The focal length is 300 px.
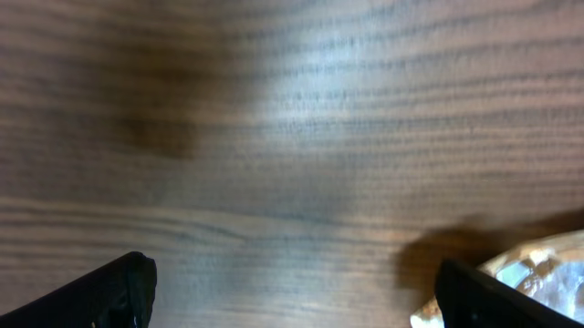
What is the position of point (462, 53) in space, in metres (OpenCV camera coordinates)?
(0.078, -0.052, 0.136)

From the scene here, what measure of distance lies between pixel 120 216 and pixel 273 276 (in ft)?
0.260

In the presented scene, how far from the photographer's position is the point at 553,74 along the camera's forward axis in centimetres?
14.5

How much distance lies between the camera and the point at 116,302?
0.079 meters

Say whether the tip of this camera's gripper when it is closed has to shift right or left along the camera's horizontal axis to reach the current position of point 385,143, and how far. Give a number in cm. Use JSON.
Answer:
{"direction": "right", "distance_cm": 4.5}

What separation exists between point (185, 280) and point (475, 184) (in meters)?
0.158

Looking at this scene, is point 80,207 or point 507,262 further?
point 507,262

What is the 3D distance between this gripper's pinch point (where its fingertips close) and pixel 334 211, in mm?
59

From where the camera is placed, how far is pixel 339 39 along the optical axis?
127mm

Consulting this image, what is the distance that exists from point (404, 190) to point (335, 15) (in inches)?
3.55

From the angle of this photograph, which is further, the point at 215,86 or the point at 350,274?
the point at 350,274

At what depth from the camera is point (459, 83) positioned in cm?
14.0

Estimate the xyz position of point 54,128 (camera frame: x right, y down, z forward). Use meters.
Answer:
(-0.099, -0.015, 0.121)

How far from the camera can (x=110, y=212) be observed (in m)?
0.133

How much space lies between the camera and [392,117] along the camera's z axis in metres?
0.140

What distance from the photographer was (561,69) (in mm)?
145

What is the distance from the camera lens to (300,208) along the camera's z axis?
0.478ft

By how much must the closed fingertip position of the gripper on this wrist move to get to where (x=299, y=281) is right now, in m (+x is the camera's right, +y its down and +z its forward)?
(0.004, 0.028, 0.062)

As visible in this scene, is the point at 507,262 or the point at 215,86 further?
the point at 507,262

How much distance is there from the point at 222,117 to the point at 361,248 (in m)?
0.098

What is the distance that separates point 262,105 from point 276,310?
4.31 inches

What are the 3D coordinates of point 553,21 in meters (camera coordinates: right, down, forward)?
(0.122, -0.067, 0.138)

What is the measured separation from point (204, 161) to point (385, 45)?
9.6 cm

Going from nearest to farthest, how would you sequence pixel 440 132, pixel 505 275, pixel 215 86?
1. pixel 215 86
2. pixel 440 132
3. pixel 505 275

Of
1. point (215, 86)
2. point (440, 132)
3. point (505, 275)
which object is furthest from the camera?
point (505, 275)

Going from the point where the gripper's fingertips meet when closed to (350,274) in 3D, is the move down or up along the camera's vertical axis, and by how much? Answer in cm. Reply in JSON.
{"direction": "down", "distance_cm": 2.6}

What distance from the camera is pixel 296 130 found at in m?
0.135
